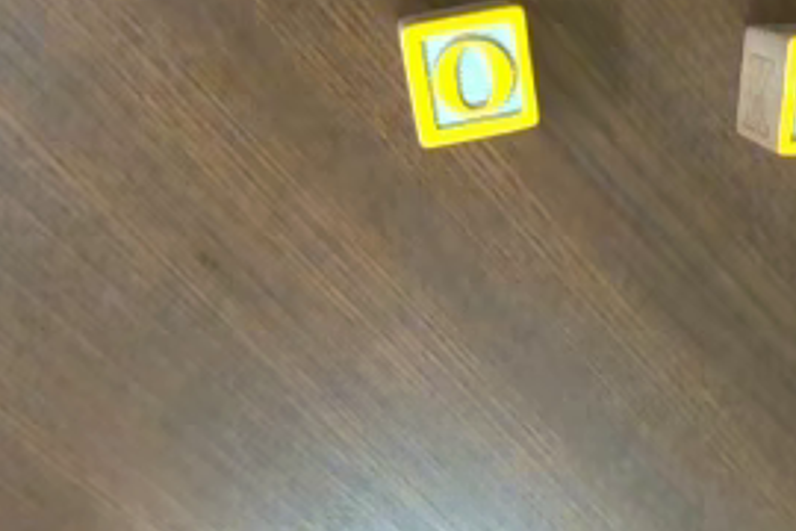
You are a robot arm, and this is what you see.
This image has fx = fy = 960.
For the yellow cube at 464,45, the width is 30 millimeters.
